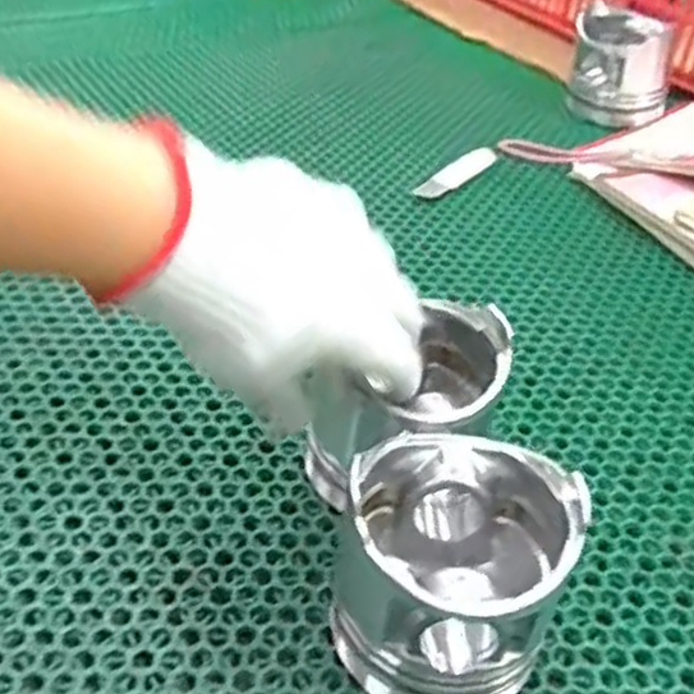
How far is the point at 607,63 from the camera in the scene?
79.9 centimetres

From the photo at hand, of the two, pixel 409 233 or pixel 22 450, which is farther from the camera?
pixel 409 233

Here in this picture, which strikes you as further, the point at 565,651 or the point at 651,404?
the point at 651,404

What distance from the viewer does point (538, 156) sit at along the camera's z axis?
0.75 metres

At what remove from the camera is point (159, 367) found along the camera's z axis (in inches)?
19.95

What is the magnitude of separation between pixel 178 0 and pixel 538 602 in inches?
34.66

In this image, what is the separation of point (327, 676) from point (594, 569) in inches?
5.60

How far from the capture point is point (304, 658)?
1.230ft

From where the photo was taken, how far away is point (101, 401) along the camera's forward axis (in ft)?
1.59

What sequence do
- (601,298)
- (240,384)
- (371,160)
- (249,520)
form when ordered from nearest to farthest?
1. (240,384)
2. (249,520)
3. (601,298)
4. (371,160)

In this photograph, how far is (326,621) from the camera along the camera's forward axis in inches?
15.29

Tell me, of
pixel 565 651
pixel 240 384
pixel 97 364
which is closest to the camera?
pixel 240 384

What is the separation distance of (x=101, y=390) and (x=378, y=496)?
19.0 centimetres

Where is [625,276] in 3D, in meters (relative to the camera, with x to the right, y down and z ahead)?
(0.197, -0.050, 0.632)

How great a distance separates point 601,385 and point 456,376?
0.12 m

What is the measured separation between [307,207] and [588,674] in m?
0.23

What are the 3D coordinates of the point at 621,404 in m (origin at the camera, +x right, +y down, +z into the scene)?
(0.161, 0.034, 0.524)

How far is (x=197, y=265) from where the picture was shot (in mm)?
285

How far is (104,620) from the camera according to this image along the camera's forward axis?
38.1 cm

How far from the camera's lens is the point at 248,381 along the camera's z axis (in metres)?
0.33

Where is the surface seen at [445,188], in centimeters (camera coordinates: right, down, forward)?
(7.8, -12.5, 70.6)

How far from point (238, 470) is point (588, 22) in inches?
23.69

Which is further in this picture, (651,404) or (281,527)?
(651,404)
